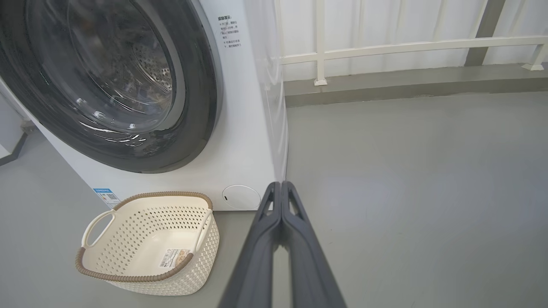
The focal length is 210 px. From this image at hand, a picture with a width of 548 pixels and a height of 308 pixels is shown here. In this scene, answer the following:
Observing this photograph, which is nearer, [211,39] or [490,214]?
[211,39]

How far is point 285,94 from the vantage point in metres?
1.075

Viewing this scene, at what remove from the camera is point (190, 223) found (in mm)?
571

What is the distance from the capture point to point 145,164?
0.472 meters

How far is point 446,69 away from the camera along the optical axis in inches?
42.47

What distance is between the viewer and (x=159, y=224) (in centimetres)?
58.6

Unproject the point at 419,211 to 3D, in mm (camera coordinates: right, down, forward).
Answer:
(376, 149, 527)

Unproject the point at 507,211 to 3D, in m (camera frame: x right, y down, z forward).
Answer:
(0.573, 0.144, 0.481)

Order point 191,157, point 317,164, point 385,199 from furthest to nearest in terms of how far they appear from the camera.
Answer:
point 317,164, point 385,199, point 191,157

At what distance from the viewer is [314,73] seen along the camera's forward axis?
1146mm

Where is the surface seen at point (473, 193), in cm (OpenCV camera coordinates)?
(53.9, 10.8, 54.2)

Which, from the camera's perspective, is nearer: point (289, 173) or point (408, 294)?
point (408, 294)

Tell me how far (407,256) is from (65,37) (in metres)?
0.851

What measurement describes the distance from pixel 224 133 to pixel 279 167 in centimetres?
17.2

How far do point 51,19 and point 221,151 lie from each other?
397mm

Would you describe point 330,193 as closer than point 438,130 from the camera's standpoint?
Yes

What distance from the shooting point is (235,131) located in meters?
0.430

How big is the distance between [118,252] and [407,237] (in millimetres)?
695

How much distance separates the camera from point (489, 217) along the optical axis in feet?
1.570

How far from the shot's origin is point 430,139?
75.0 centimetres

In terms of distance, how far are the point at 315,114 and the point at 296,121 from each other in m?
0.105

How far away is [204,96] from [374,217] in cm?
49.2

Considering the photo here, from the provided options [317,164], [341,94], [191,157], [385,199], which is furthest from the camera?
[341,94]
